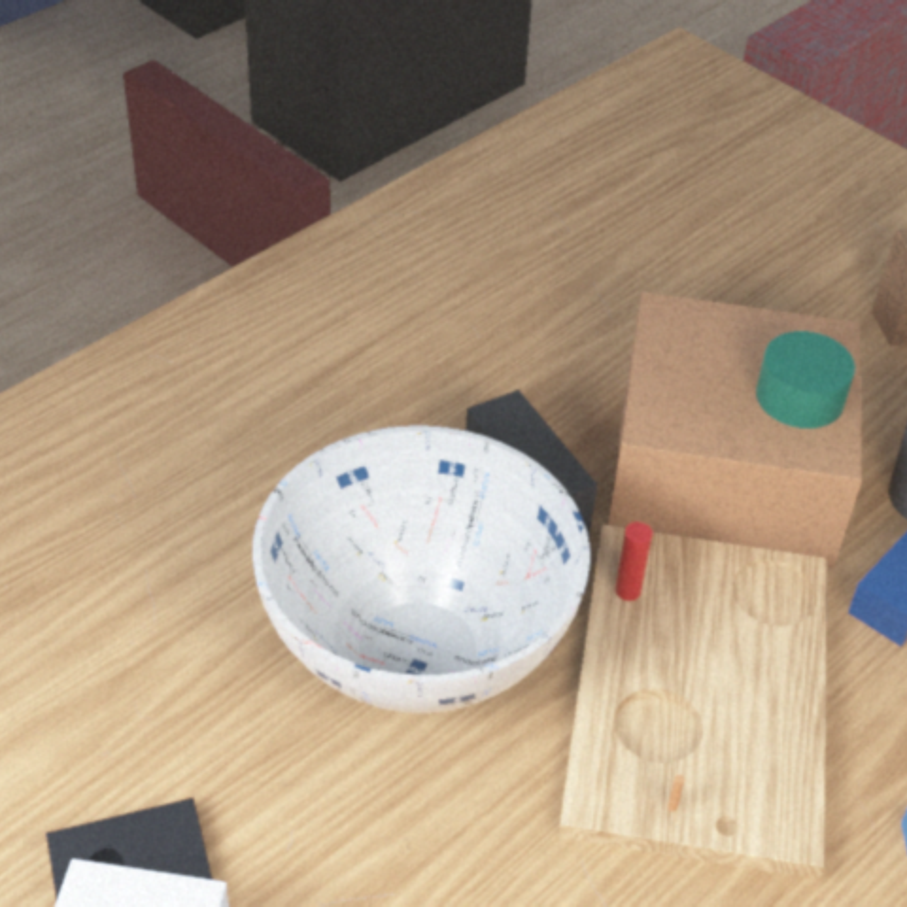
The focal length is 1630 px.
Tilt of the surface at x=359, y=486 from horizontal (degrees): 68
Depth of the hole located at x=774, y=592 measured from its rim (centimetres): 0.5
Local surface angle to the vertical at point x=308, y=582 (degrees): 36
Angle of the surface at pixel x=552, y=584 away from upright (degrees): 27
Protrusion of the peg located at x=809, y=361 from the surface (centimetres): 2.9
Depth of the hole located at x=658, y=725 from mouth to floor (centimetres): 0.9
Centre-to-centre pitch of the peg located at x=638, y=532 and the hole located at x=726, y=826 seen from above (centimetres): 15.5
